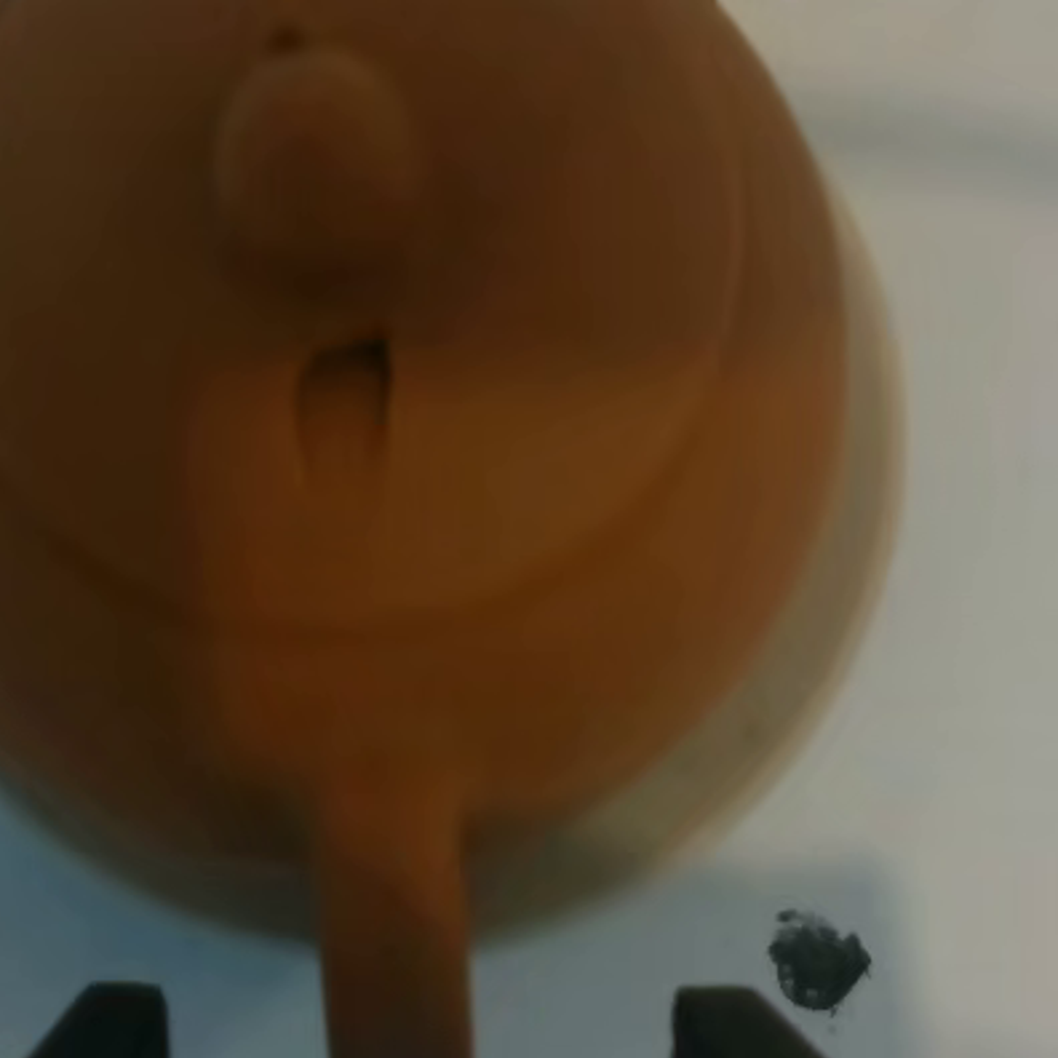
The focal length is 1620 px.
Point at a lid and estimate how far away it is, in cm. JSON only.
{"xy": [324, 295], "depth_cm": 11.0}
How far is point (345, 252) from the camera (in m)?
0.108
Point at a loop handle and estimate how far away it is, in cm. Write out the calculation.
Location: (399, 883)
Edge pixels: (324, 978), (468, 965)
Size in pixels = sqrt((468 - 324)^2 + (978 - 965)^2) = 145 px
Physical size ≈ 1.0 cm
Depth = focal length * physical size / size in pixels = 1620 * 1.0 / 145 = 11.2 cm
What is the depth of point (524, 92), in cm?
11.3
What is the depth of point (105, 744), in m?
0.121
